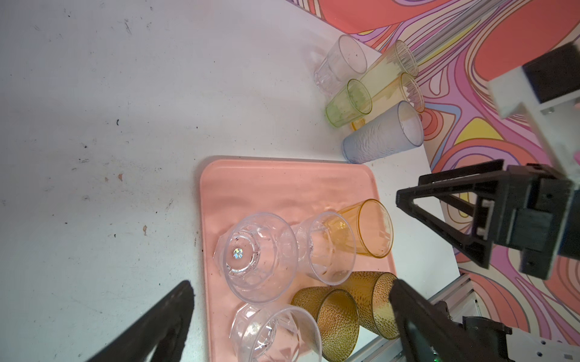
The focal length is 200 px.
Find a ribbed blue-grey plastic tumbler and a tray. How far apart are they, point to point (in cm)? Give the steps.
Ribbed blue-grey plastic tumbler: pixel (391, 133), depth ≈ 35.5 cm
Tray: pixel (291, 189), depth ≈ 35.2 cm
Offset across the image ≈ 19.8 cm
Depth offset = 35.5 - 35.2 = 0.3 cm
Straight-line distance = sqrt(offset across the image^2 + depth offset^2) = sqrt(19.8^2 + 0.3^2) = 19.8 cm
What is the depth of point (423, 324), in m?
0.073
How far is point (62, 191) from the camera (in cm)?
20.5
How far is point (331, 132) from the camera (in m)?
0.455
